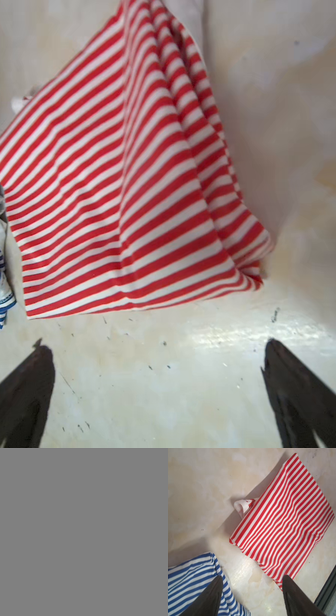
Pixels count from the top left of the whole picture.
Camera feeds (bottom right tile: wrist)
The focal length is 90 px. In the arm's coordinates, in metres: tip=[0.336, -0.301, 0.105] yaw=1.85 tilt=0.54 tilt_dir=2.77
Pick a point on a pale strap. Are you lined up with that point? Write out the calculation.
Pale strap: pixel (240, 506)
Where the gripper would land: (233, 555)
Gap right in the picture ≈ 0.012 m
Gap up in the picture ≈ 0.086 m
Picture right, in the arm's axes = (cos(yaw), sin(yaw)) = (cos(1.85), sin(1.85)) = (-0.276, 0.961)
Picture up, in the arm's axes = (-sin(yaw), cos(yaw)) = (-0.961, -0.276)
Move = gap right * picture right + gap up * picture up = 0.012 * (-0.276, 0.961) + 0.086 * (-0.961, -0.276) = (-0.086, -0.012) m
Goal = tip + move = (0.336, -0.301) + (-0.086, -0.012) = (0.250, -0.313) m
Distance to move = sqrt((-0.086)^2 + (-0.012)^2) = 0.087 m
Lined up (within 0.02 m)? 0.087 >= 0.02, so no
